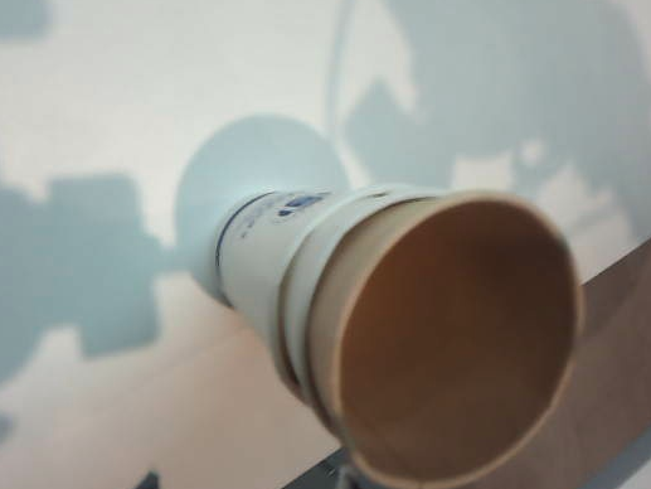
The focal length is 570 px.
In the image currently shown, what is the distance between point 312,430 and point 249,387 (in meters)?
0.04

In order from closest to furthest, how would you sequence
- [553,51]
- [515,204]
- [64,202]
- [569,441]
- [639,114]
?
1. [515,204]
2. [64,202]
3. [553,51]
4. [639,114]
5. [569,441]

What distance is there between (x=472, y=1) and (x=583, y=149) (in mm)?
110

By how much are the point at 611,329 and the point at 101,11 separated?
173.9 cm

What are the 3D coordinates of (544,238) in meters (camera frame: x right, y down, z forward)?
(0.055, -0.001, 0.146)

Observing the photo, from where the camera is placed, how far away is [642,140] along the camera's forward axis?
34.9cm

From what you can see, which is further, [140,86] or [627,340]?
[627,340]

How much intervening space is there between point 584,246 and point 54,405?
0.953 feet

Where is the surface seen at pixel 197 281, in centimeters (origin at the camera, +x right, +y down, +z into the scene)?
(-5.2, 1.5, 22.8)

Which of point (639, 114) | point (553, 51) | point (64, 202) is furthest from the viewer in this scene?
point (639, 114)

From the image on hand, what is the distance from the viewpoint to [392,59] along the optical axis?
0.25 meters

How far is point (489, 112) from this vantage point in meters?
0.29

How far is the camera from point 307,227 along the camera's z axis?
0.16 m

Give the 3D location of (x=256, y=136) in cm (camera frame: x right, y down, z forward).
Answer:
(-2.8, -4.3, 22.9)

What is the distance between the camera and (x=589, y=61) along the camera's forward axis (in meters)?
0.32

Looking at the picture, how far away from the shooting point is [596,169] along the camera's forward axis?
1.093ft

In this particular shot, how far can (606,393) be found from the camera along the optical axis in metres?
1.70

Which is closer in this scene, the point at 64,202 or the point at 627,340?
the point at 64,202

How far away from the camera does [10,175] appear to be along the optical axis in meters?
0.19

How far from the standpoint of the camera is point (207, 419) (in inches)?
9.48

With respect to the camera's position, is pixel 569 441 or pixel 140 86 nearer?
pixel 140 86

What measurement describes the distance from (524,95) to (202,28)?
0.17 meters
